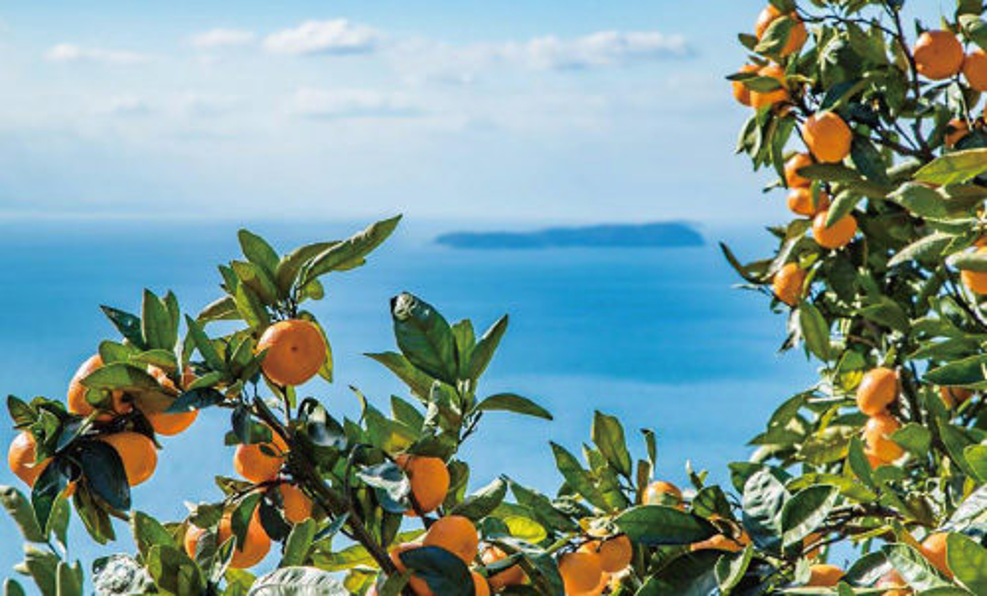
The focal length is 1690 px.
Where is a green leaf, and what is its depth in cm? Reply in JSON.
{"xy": [348, 249], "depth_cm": 154.0}
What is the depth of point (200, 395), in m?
1.461
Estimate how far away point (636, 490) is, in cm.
178.6
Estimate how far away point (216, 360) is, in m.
1.475
